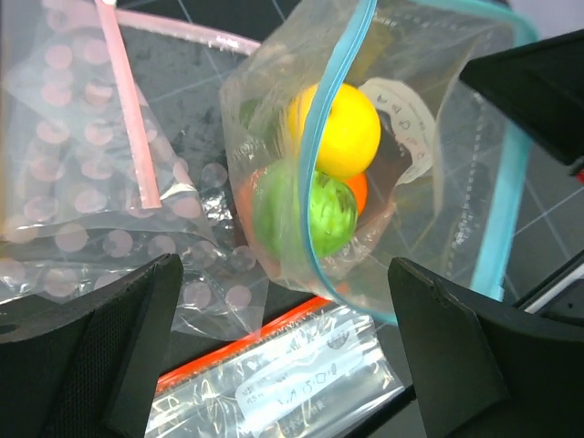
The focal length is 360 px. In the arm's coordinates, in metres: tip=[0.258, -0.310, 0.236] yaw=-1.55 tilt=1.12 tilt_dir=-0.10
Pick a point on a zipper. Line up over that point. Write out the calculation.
Zipper: at (114, 46)
Spot straight below the gripper: (234, 287)
Gap right in the picture: about -0.128 m
Gap up in the picture: about 0.236 m
Picture right, in the arm's axes = (cos(yaw), sin(yaw)) = (cos(-1.55), sin(-1.55)) = (0.021, -1.000)
Picture up, in the arm's axes = (-sin(yaw), cos(yaw)) = (1.000, 0.021)
Move = gap right * picture right + gap up * picture up = -0.128 * (0.021, -1.000) + 0.236 * (1.000, 0.021) = (0.233, 0.133) m
Target = tip + move = (0.258, -0.310) + (0.233, 0.133) = (0.491, -0.177) m
Length of the move = sqrt(0.233^2 + 0.133^2) = 0.268 m
Already lined up (within 0.02 m)? 0.268 >= 0.02, so no
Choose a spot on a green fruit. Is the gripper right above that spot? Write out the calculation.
Green fruit: at (333, 203)
Spot straight below the gripper: (234, 287)
Gap right in the picture: about 0.054 m
Gap up in the picture: about 0.052 m
Picture right, in the arm's axes = (cos(yaw), sin(yaw)) = (cos(-1.55), sin(-1.55)) = (0.021, -1.000)
Picture up, in the arm's axes = (-sin(yaw), cos(yaw)) = (1.000, 0.021)
Move = gap right * picture right + gap up * picture up = 0.054 * (0.021, -1.000) + 0.052 * (1.000, 0.021) = (0.053, -0.053) m
Target = tip + move = (0.258, -0.310) + (0.053, -0.053) = (0.311, -0.363) m
Length of the move = sqrt(0.053^2 + (-0.053)^2) = 0.075 m
Lined up (within 0.02 m)? 0.075 >= 0.02, so no
